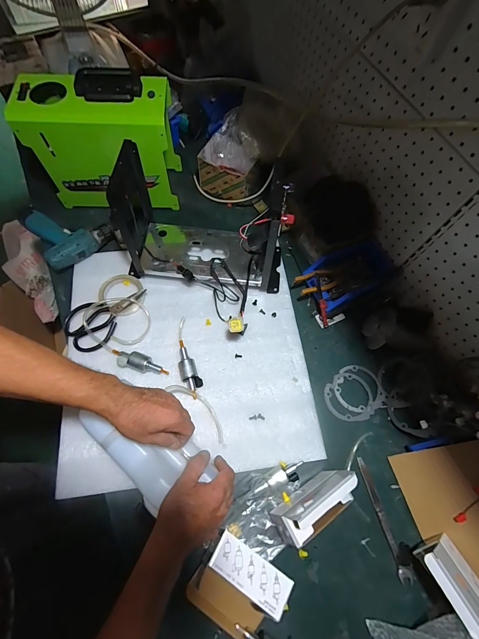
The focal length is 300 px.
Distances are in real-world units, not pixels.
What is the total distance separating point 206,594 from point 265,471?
21.5 centimetres

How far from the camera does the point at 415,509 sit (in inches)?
21.46

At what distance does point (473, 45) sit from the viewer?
41.0 cm

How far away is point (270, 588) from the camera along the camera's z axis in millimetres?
452

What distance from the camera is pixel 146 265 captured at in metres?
0.671

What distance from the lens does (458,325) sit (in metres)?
0.590

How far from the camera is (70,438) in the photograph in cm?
56.0

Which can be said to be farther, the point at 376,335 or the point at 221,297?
the point at 221,297

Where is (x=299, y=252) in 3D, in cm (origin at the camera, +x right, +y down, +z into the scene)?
(15.0, -16.8, 74.6)

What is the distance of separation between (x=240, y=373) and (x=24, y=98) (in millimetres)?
687

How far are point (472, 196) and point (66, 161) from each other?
797 millimetres

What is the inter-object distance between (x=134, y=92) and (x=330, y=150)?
1.523 ft

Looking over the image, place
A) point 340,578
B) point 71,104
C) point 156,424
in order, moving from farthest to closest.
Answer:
1. point 71,104
2. point 340,578
3. point 156,424

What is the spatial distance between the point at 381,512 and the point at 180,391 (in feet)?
1.451

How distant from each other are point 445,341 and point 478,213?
0.264 m

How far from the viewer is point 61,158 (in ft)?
2.154

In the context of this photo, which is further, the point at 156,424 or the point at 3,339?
the point at 156,424

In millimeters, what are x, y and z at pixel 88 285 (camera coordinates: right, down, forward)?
(-349, -77, 681)

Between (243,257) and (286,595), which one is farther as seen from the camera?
(243,257)

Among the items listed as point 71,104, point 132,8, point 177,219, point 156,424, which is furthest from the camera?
point 132,8

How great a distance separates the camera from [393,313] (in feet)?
2.020

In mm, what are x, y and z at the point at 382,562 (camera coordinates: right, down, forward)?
(254, 433, 524)

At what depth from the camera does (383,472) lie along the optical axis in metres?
0.582
